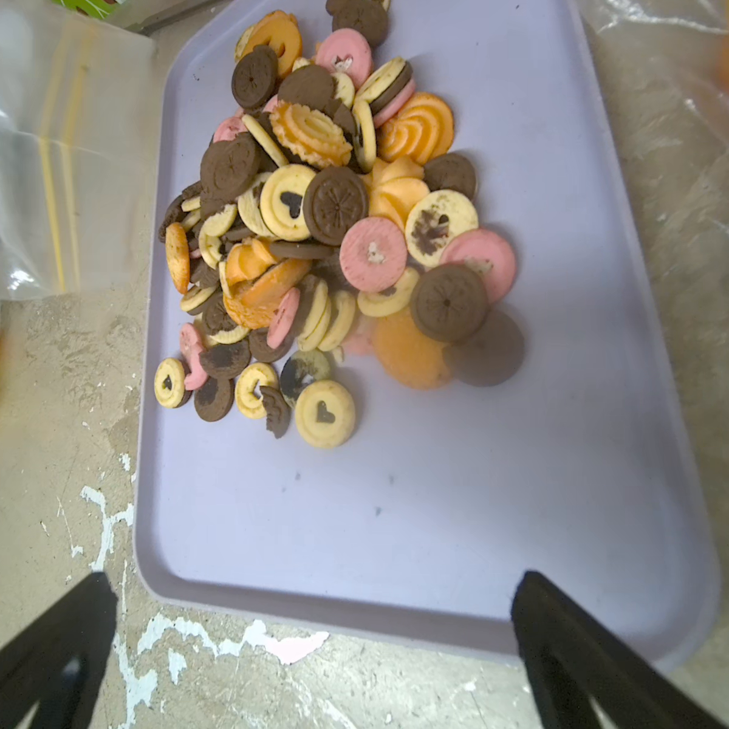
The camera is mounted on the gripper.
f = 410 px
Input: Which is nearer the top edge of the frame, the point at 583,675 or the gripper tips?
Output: The gripper tips.
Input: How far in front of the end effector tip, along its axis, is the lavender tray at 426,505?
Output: 6.7 cm.
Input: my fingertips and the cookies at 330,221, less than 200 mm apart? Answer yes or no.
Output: Yes.
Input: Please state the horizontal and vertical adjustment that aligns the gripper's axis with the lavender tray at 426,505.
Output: Right 4.7 cm, down 3.9 cm.
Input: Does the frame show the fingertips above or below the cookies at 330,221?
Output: Below.
